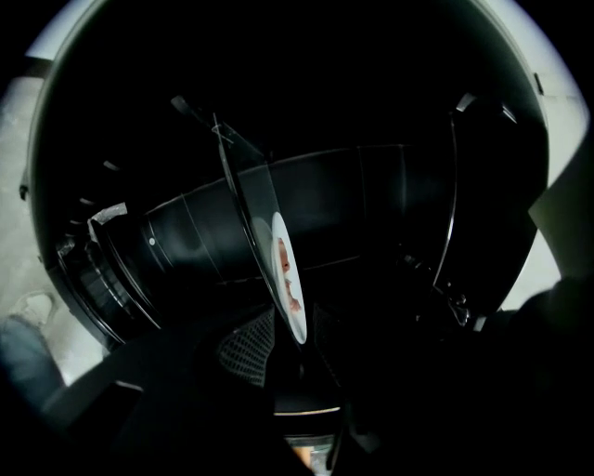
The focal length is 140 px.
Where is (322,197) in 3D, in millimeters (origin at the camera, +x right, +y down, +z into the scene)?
(58, -91, 310)

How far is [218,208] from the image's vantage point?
1.019ft

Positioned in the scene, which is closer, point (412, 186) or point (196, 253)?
point (412, 186)

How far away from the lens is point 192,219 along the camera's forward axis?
12.50 inches

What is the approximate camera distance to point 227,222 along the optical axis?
1.067 feet

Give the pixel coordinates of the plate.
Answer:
(290,287)

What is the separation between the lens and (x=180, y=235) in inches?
13.09

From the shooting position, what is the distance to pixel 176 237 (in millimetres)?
334

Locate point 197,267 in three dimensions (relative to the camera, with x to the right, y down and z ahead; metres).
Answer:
(-0.307, 0.092, 0.375)

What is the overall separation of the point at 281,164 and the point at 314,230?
0.554 ft

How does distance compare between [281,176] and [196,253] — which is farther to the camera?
[196,253]

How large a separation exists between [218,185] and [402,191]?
17.96 inches

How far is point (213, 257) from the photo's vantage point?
36.2cm

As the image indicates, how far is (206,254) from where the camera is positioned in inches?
14.09

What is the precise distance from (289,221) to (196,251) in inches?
11.19

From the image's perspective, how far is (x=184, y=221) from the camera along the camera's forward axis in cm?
31.7

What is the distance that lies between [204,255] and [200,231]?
72 mm

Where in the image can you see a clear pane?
(237, 187)

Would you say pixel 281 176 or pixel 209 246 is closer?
pixel 281 176
